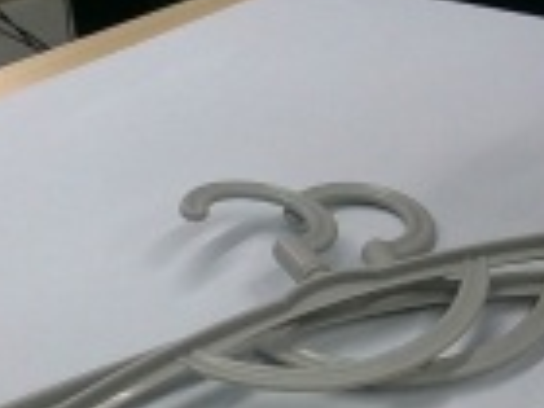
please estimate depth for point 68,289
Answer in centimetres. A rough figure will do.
34 cm or so.
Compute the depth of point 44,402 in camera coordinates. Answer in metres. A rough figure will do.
Point 44,402 sits about 0.27 m away.
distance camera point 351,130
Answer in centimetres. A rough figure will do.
Somewhere near 46 cm.
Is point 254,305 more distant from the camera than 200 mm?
Yes
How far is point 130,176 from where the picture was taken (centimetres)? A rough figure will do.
I'd estimate 42 cm.
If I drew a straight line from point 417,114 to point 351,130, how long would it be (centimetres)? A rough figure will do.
Around 4 cm.
